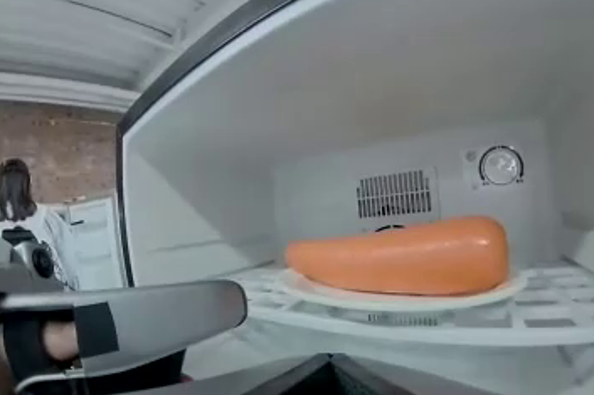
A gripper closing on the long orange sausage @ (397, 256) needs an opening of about 4.1 centimetres.
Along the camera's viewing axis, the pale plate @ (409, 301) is 14.8 centimetres out.
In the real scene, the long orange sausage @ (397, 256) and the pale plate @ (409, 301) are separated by 2.9 centimetres, point to point.
